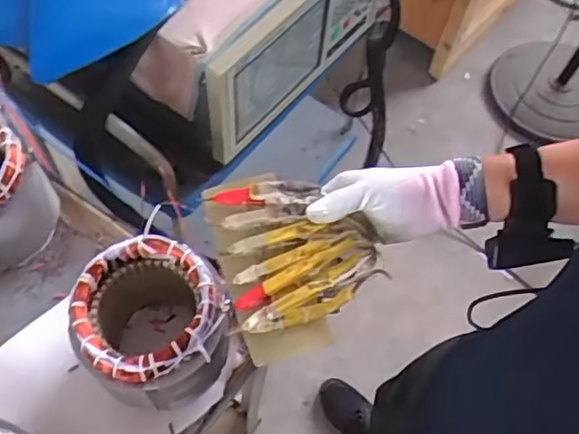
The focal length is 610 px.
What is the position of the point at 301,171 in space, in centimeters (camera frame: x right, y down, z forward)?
(3.6, -13.7, 183.9)

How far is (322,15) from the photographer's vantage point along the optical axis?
3.335 ft

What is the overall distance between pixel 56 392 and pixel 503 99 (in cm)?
183.2

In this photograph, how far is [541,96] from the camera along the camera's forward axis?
211.3cm

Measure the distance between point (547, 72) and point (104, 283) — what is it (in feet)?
6.251

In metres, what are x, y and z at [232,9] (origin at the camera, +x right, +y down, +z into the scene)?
(-0.087, -0.313, 0.913)

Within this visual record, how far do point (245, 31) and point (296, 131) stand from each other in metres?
0.907

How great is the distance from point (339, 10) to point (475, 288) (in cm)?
87.0

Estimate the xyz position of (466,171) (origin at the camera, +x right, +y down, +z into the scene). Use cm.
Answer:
(15.9, -4.1, 55.9)

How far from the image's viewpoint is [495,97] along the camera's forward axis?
6.999 feet

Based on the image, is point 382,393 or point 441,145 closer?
point 382,393

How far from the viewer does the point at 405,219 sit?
0.566 m

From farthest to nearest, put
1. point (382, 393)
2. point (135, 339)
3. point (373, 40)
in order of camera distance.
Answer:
point (373, 40) → point (382, 393) → point (135, 339)

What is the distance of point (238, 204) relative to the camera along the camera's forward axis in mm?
574

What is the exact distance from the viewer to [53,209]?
2.462 feet

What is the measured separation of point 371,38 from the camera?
4.732 feet

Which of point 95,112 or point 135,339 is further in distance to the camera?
point 95,112

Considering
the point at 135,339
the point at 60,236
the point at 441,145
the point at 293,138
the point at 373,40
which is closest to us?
the point at 135,339

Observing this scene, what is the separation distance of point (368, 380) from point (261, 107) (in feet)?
2.965

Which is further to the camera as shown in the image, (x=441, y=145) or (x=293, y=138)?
(x=441, y=145)

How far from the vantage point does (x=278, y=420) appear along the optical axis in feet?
4.914

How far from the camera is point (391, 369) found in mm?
1648

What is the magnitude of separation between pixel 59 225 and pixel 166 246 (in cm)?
27.7
